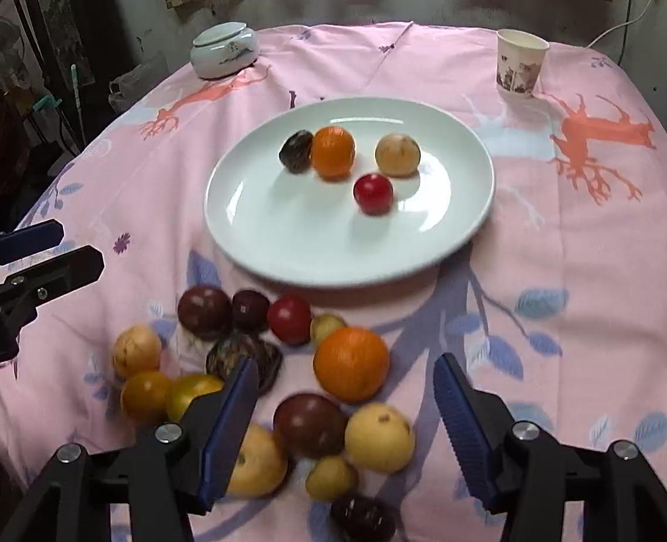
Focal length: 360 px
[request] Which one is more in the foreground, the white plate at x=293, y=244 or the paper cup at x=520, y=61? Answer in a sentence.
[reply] That would be the white plate.
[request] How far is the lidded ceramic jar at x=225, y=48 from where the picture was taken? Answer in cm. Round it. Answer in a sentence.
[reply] The lidded ceramic jar at x=225, y=48 sits about 54 cm away.
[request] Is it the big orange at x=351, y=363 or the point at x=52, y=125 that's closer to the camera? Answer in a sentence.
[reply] The big orange at x=351, y=363 is the nearer one.
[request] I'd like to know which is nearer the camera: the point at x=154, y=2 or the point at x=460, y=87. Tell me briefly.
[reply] The point at x=460, y=87, by the look of it.
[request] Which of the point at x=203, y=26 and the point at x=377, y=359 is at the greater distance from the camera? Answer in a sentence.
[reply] The point at x=203, y=26 is further.
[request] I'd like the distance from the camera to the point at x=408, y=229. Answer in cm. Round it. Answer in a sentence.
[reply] That's 28 cm.
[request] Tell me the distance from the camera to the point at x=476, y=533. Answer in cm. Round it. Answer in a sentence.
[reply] It's roughly 15 cm from the lens.
